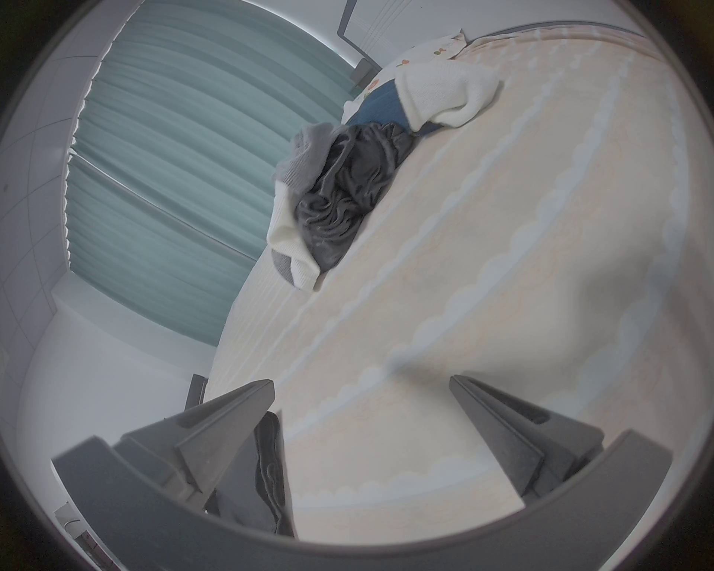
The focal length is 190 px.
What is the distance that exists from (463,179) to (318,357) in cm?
22.8

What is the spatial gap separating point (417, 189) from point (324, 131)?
0.509 feet

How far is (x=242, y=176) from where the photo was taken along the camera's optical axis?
1194 mm

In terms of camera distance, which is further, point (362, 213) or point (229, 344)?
point (229, 344)

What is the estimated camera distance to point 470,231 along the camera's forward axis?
125 millimetres

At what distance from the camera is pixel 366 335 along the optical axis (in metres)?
0.161

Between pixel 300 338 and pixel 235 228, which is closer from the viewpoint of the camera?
pixel 300 338

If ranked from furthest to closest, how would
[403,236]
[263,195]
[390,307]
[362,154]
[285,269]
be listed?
[263,195], [285,269], [362,154], [403,236], [390,307]

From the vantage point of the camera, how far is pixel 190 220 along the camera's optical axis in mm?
1265

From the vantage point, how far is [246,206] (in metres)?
1.344

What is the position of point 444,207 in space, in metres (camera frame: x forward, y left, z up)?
(0.154, -0.078, 0.069)

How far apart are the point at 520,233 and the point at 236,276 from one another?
80.67 inches

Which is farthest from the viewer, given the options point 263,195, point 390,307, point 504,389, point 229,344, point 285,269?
point 263,195

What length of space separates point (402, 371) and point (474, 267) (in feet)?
0.273

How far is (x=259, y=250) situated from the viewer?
5.257ft

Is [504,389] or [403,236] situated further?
[403,236]

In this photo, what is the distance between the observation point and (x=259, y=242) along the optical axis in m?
1.552

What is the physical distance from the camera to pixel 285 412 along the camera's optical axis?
0.658 feet

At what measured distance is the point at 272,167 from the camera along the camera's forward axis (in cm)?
120.7

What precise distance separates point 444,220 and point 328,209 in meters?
0.137

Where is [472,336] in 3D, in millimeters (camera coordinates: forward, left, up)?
(97, -65, -28)

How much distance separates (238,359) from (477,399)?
613 millimetres

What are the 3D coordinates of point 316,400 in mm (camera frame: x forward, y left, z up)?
(171, 39, -113)
